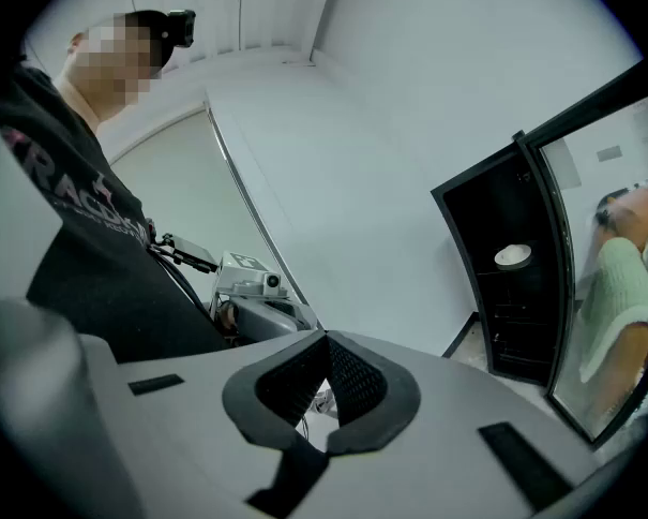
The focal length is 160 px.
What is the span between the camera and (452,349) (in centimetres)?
77.7

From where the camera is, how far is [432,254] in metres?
0.822

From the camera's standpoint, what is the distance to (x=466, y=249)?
46.8 centimetres

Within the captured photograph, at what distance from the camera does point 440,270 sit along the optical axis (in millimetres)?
823

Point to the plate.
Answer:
(513, 257)

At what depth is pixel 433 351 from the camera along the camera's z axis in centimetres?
76.4

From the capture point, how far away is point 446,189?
43.7cm

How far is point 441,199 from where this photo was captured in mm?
468

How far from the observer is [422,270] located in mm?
800
